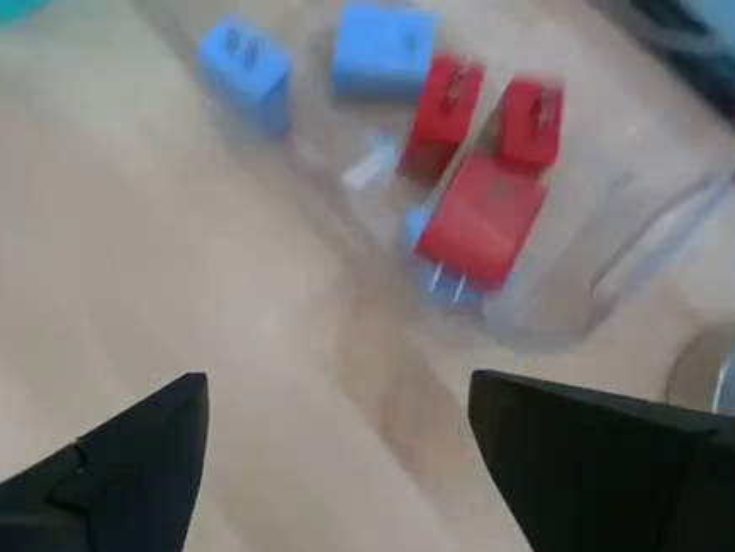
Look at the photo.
Operator: Would packing the red plug block at <532, 102> away shrink the tally of items left of the gripper in the camera's view?
Robot: no
Operator: If you swept your eyes up from the bottom edge of the picture, which of the red plug block at <532, 102> or the red plug-shaped block at <472, 238> would you come to first?
Robot: the red plug-shaped block
